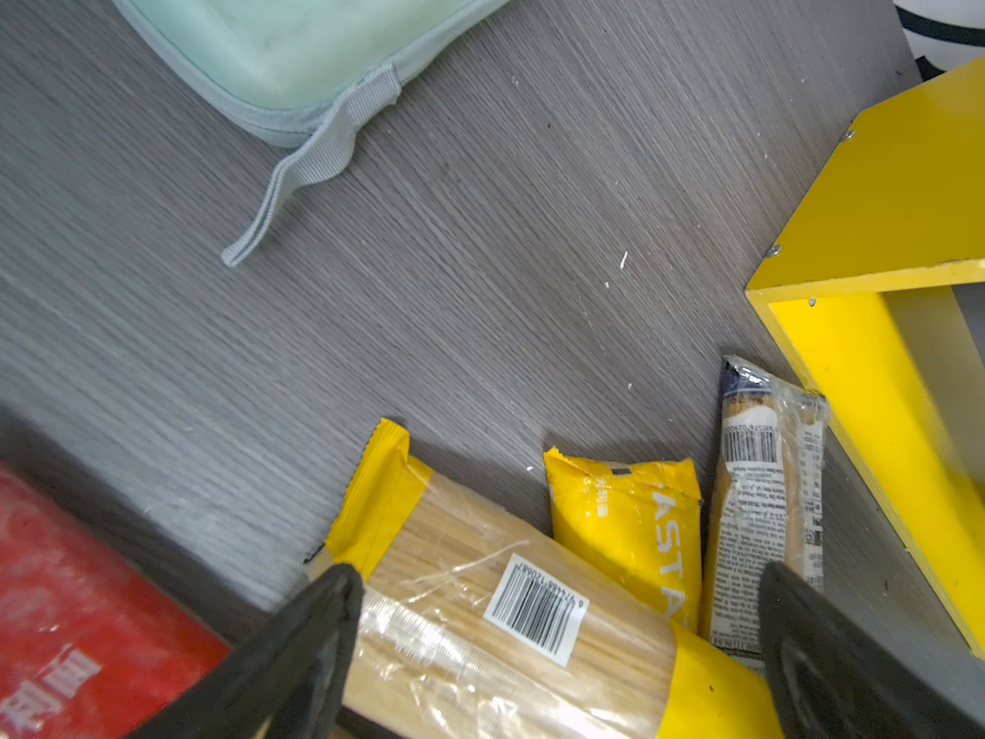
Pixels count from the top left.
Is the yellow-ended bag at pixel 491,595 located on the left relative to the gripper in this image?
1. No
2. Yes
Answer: 2
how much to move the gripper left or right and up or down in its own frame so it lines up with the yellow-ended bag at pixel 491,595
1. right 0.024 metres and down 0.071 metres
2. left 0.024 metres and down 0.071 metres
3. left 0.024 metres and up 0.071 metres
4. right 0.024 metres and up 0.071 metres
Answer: 2
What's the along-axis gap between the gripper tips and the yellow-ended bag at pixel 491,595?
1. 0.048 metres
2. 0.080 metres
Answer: 1
